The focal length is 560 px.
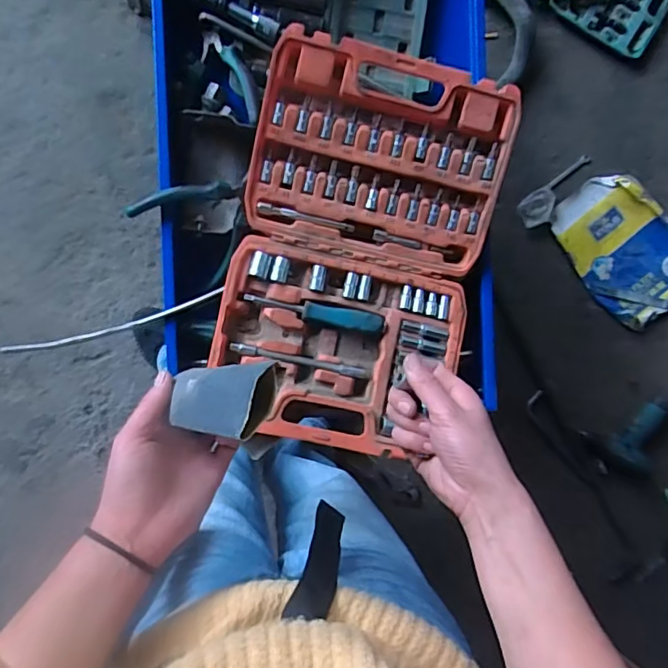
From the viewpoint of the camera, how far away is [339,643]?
0.315m

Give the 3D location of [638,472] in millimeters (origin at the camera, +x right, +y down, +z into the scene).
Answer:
(691, 314, 1276)

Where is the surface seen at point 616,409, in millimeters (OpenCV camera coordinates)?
(636, 169, 1264)

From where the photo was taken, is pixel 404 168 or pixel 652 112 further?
pixel 652 112

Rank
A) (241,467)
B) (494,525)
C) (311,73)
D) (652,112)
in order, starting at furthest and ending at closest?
1. (652,112)
2. (241,467)
3. (311,73)
4. (494,525)

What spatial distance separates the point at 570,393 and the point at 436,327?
2.657ft

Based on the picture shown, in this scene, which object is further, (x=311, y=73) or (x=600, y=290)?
(x=600, y=290)

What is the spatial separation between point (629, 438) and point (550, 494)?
0.712ft

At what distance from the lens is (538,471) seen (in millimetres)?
1280

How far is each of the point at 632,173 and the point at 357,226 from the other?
92.2 cm

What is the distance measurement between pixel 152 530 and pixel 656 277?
4.028 ft

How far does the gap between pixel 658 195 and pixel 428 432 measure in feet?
3.547

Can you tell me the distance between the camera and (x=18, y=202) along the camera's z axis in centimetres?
124.2

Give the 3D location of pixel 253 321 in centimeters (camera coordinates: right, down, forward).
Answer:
(-8.3, -1.3, 57.7)

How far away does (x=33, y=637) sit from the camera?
34.2 centimetres

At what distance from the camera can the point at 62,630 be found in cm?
34.7

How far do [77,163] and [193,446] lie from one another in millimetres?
1026

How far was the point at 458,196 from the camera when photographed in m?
0.571

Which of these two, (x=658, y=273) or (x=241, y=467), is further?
(x=658, y=273)

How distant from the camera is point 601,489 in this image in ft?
4.195

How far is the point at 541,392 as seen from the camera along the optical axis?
4.142 ft

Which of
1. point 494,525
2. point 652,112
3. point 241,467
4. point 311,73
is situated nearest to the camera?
point 494,525

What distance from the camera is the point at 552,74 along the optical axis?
1186 millimetres
